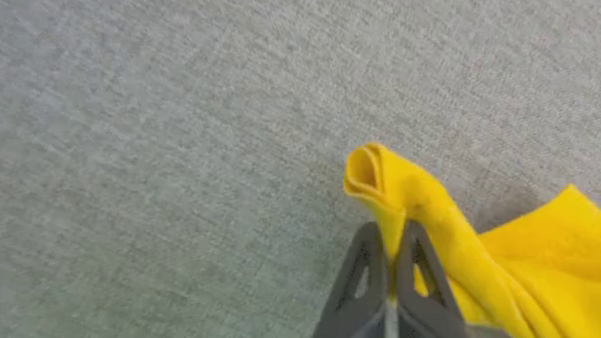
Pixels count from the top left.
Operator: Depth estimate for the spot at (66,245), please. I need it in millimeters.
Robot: 108 mm
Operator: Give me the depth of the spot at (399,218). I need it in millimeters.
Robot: 98 mm
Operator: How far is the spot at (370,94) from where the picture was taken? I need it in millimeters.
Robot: 128 mm
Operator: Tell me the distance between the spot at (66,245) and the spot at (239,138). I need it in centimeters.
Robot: 4.4 cm
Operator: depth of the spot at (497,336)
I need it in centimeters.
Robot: 12.4 cm
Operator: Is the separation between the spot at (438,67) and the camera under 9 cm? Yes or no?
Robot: no
